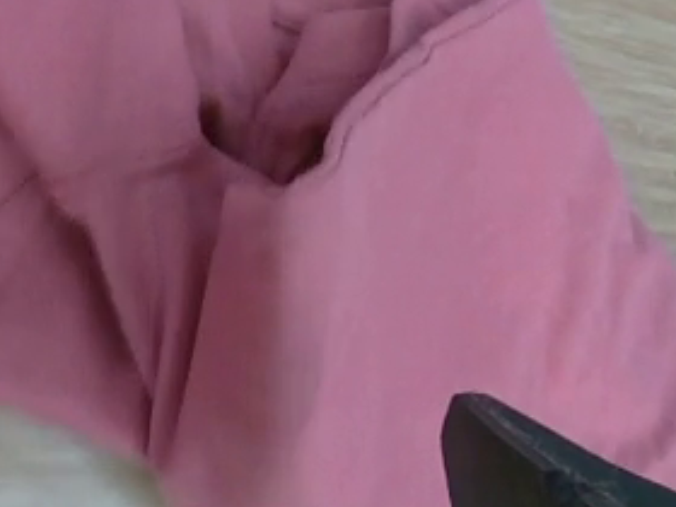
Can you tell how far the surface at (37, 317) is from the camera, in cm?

22.7 cm

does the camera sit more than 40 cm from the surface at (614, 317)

no

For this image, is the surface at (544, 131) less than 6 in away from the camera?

no

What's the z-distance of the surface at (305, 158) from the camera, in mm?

254 mm

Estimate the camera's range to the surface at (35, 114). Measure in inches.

8.5 in

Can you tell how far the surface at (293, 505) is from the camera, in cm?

22.4 cm

